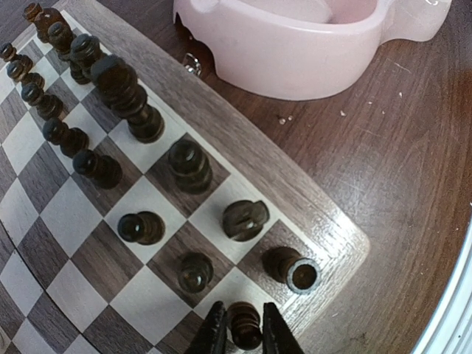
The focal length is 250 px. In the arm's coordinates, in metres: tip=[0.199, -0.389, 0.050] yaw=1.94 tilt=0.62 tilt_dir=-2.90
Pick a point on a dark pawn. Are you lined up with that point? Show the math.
Dark pawn: at (143, 228)
Spot straight below the gripper: (245, 313)
Gap right in the image: about -0.039 m
Gap up in the image: about 0.034 m
Image right, in the arm's axes = (cos(yaw), sin(yaw)) = (cos(1.94), sin(1.94)) = (-0.361, 0.933)
Image up, in the arm's axes = (-sin(yaw), cos(yaw)) = (-0.933, -0.361)
Move = gap right * image right + gap up * image up = -0.039 * (-0.361, 0.933) + 0.034 * (-0.933, -0.361) = (-0.018, -0.049) m
Goal = tip + move = (0.199, -0.389) + (-0.018, -0.049) = (0.181, -0.438) m
Length of the move = sqrt((-0.018)^2 + (-0.049)^2) = 0.052 m
Lined up (within 0.02 m)? 0.052 >= 0.02, so no
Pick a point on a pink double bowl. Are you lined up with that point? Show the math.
Pink double bowl: at (284, 49)
Spot straight below the gripper: (245, 313)
Gap right in the image: about 0.020 m
Gap up in the image: about 0.125 m
Image right, in the arm's axes = (cos(yaw), sin(yaw)) = (cos(1.94), sin(1.94)) = (-0.361, 0.933)
Image up, in the arm's axes = (-sin(yaw), cos(yaw)) = (-0.933, -0.361)
Move = gap right * image right + gap up * image up = 0.020 * (-0.361, 0.933) + 0.125 * (-0.933, -0.361) = (-0.124, -0.026) m
Goal = tip + move = (0.199, -0.389) + (-0.124, -0.026) = (0.075, -0.415) m
Length of the move = sqrt((-0.124)^2 + (-0.026)^2) = 0.127 m
Lined up (within 0.02 m)? 0.127 >= 0.02, so no
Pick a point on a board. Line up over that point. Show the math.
Board: at (82, 291)
Spot straight below the gripper: (245, 313)
Gap right in the image: about -0.081 m
Gap up in the image: about -0.001 m
Image right, in the arm's axes = (cos(yaw), sin(yaw)) = (cos(1.94), sin(1.94)) = (-0.361, 0.933)
Image up, in the arm's axes = (-sin(yaw), cos(yaw)) = (-0.933, -0.361)
Move = gap right * image right + gap up * image up = -0.081 * (-0.361, 0.933) + (-0.001) * (-0.933, -0.361) = (0.030, -0.075) m
Goal = tip + move = (0.199, -0.389) + (0.030, -0.075) = (0.229, -0.464) m
Length of the move = sqrt(0.030^2 + (-0.075)^2) = 0.081 m
Lined up already (within 0.02 m)? 0.081 >= 0.02, so no
